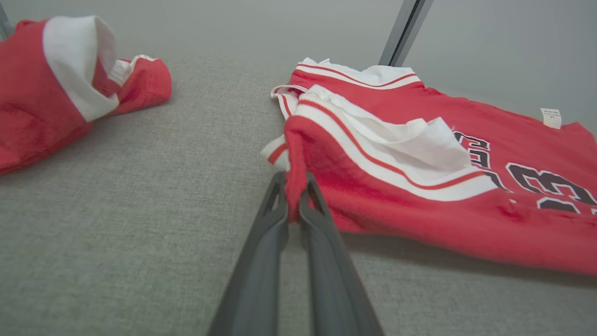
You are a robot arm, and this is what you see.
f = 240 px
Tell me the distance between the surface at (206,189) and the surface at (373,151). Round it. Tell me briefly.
My estimate is 11 cm.
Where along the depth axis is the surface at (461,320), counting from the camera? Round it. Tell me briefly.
It's 12 cm away.
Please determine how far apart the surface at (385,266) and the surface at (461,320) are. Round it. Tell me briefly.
About 5 cm, straight-line.
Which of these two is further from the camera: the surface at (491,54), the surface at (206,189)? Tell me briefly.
the surface at (491,54)
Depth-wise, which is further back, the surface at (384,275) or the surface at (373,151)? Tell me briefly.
That's the surface at (373,151).
